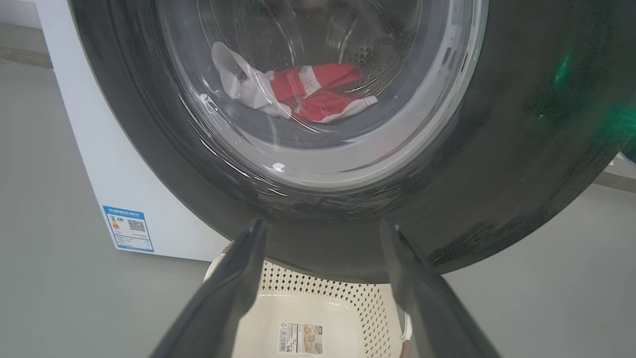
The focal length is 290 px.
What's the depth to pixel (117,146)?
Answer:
I'd say 0.390 m.
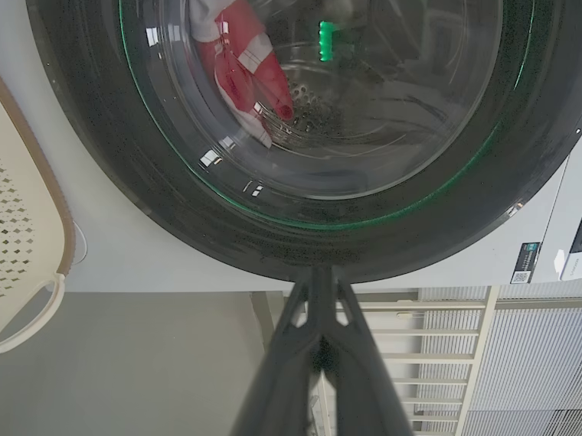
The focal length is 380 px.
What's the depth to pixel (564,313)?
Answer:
I'd say 1.461 m.
